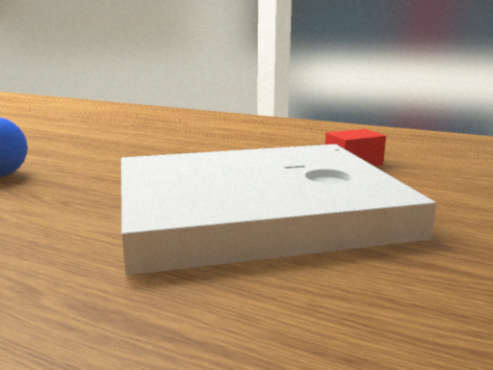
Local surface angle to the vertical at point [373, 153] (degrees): 0 deg
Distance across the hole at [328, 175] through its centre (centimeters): 3.6 cm
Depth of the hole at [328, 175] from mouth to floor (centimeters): 0.7 cm
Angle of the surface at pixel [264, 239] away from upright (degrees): 0 deg
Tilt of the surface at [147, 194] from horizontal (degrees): 0 deg
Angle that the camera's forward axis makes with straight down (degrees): 71 deg
